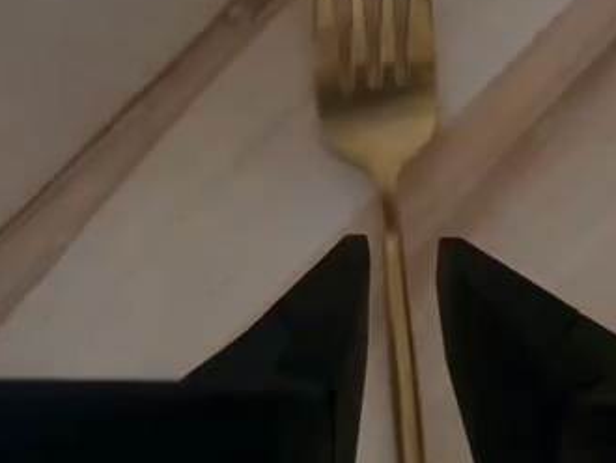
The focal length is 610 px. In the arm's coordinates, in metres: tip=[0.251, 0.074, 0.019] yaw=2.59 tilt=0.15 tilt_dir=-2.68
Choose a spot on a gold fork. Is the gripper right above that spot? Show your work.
Gold fork: at (376, 103)
Where the gripper would land: (390, 216)
Error right in the picture ≈ -0.004 m
Error up in the picture ≈ 0.027 m
Picture right, in the arm's axes = (cos(yaw), sin(yaw)) = (cos(2.59), sin(2.59)) = (-0.852, 0.524)
Picture up, in the arm's axes = (-sin(yaw), cos(yaw)) = (-0.524, -0.852)
Move = error right * picture right + error up * picture up = -0.004 * (-0.852, 0.524) + 0.027 * (-0.524, -0.852) = (-0.011, -0.025) m
Goal = tip + move = (0.251, 0.074) + (-0.011, -0.025) = (0.240, 0.049) m
Length of the move = sqrt((-0.011)^2 + (-0.025)^2) = 0.027 m
Lined up (within 0.02 m)? 0.027 >= 0.02, so no
